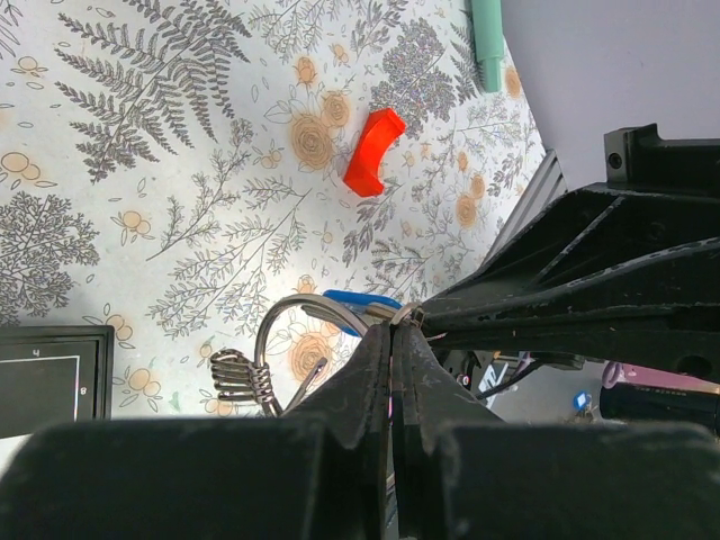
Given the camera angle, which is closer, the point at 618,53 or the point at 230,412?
the point at 230,412

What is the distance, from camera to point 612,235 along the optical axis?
153mm

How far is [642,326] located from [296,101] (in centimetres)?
32.2

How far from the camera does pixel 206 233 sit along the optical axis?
0.33 m

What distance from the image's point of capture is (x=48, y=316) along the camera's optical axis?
0.881 feet

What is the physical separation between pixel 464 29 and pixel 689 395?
2.127 feet

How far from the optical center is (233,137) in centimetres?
34.6

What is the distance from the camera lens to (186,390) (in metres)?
0.32

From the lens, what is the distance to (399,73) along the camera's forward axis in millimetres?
471

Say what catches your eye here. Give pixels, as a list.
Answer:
- keyring (284, 322)
- blue-capped key (358, 300)

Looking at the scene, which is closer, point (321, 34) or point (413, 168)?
point (321, 34)

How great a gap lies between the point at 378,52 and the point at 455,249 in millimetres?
213

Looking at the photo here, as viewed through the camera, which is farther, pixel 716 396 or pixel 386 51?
pixel 716 396

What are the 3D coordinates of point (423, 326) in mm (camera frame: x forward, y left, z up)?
(151, -20, -18)

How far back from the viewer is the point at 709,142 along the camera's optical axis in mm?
143

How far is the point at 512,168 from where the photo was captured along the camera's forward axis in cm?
62.2

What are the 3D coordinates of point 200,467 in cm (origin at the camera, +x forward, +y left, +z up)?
(3.2, 1.0, -1.3)
